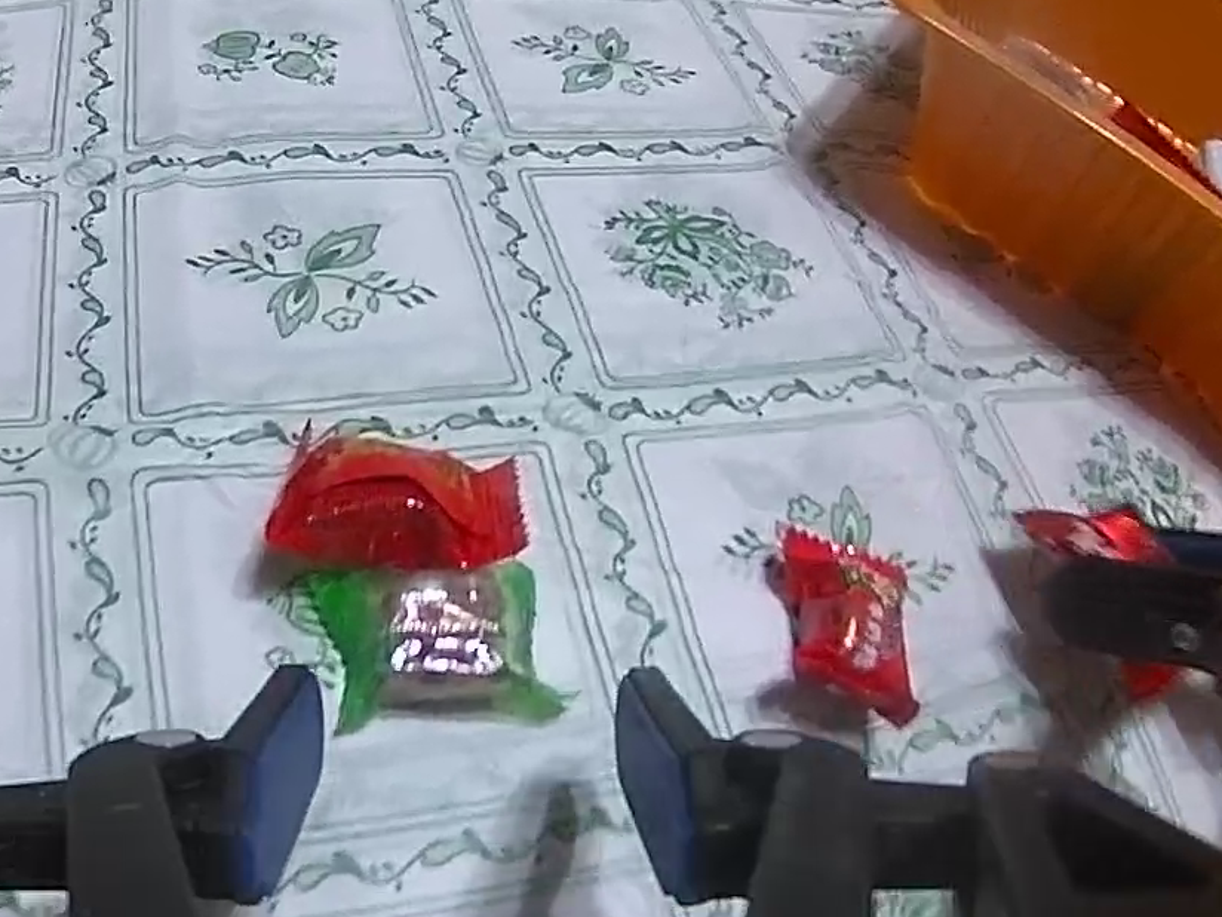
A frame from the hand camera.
**Question:** Taking the red packet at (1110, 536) as the fixed target, in which direction, right or left, must the red snack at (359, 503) travel within the frame?
**Answer:** right

**Question:** Does the red snack measure wider than 1 cm?
**Answer:** yes

